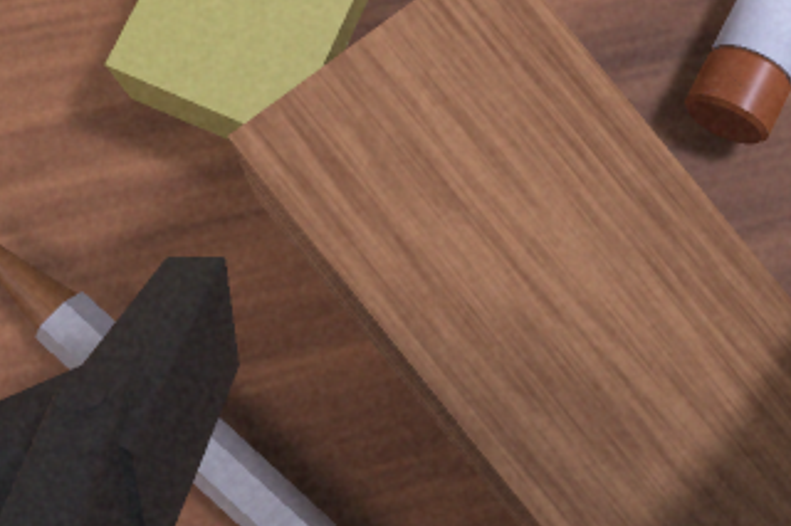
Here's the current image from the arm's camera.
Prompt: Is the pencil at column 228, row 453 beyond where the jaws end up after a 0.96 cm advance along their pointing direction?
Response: yes

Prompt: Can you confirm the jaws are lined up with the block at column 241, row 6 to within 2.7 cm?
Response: no

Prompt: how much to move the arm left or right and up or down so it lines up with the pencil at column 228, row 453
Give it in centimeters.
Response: Move 5.5 cm left and 4.2 cm down.

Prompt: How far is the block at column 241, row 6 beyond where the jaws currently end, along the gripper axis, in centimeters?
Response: 5.2 cm more.

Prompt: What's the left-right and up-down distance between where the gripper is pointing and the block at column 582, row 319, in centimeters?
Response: The move is 0.1 cm right and 0.3 cm down.

